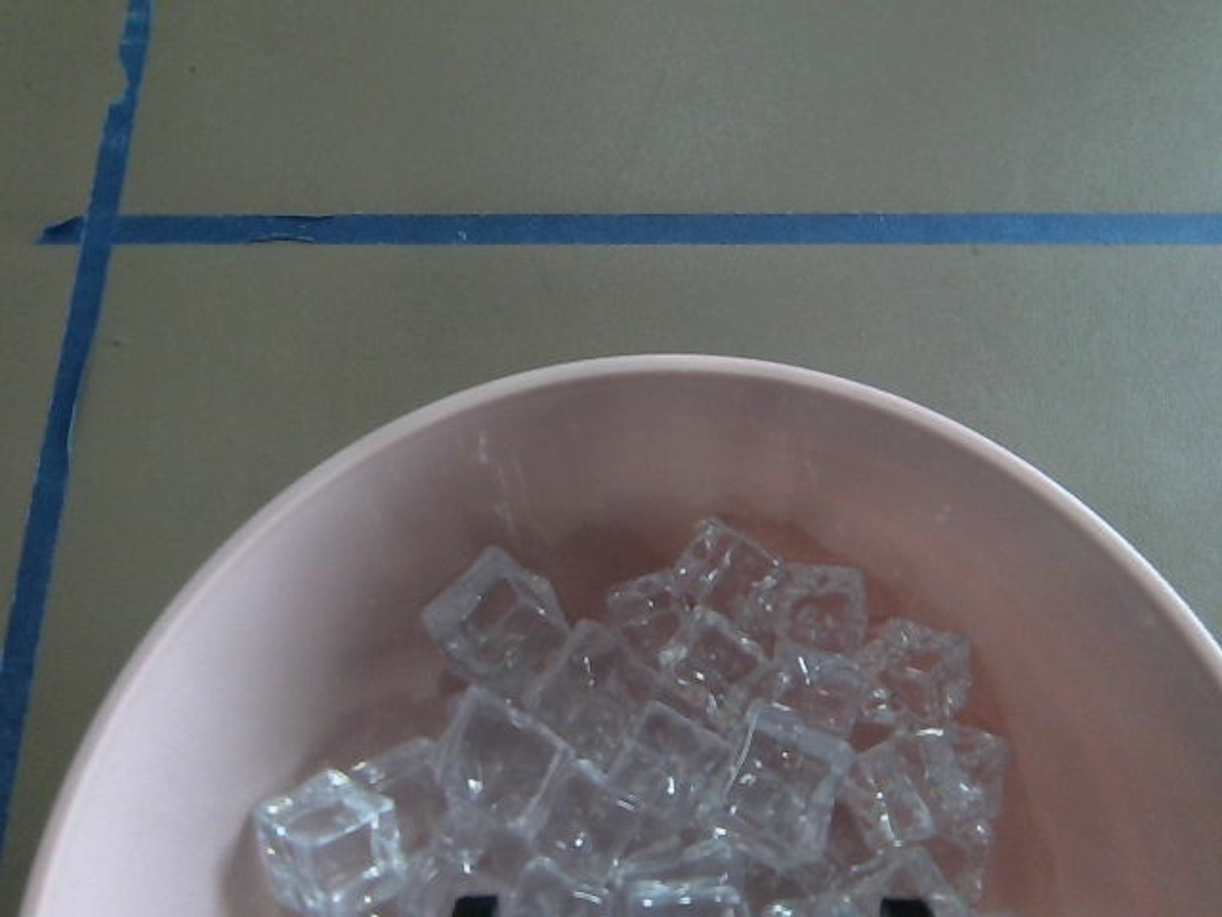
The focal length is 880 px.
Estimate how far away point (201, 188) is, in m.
0.277
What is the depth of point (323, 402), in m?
0.259
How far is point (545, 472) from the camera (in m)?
0.179
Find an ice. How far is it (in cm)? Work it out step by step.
Pixel: (329, 835)
Edge pixels: (268, 865), (394, 823)
Span in pixels = √((394 - 268)² + (865 - 823)²) = 133 px
Real span ≈ 2.6 cm
Distance = focal length × real span / span in pixels = 880 × 2.6 / 133 = 17.2 cm
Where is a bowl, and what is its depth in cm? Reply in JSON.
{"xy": [291, 663], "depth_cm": 17.7}
